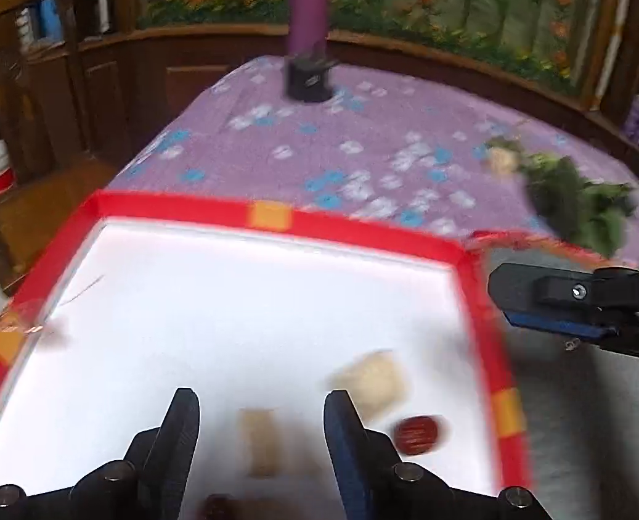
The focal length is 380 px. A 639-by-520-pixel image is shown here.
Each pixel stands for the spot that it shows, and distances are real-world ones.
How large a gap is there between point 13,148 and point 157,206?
827mm

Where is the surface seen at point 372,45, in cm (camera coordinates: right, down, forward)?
(21.0, -75.0, 117.4)

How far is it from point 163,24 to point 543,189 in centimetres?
136.2

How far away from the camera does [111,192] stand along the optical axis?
0.230 m

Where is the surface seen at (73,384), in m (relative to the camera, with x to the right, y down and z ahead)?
(-0.119, 0.059, 0.150)

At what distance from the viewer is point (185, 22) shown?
112.8cm

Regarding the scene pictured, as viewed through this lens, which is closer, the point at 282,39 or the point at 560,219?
the point at 560,219

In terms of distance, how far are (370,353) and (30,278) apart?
0.632ft

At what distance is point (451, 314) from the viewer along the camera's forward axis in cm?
23.7

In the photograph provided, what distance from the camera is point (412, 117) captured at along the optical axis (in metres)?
0.520

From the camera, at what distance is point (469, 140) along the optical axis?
0.500 meters

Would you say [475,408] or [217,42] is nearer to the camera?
[475,408]

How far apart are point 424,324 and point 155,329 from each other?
15.8 cm

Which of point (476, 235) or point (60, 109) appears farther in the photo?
point (60, 109)

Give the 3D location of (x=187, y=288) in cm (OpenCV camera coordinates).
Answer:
(-7.7, 1.6, 21.2)

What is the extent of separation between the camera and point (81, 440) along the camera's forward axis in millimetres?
131

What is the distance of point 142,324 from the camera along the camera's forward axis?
18.7cm

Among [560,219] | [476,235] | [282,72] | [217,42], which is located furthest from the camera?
[217,42]

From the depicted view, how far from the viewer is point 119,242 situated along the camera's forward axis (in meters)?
0.230

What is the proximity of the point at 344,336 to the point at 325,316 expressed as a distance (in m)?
0.016

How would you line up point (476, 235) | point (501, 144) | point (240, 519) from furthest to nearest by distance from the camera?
point (501, 144) → point (476, 235) → point (240, 519)

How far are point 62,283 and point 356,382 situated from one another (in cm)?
17.8

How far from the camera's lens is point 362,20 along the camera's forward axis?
117.9cm
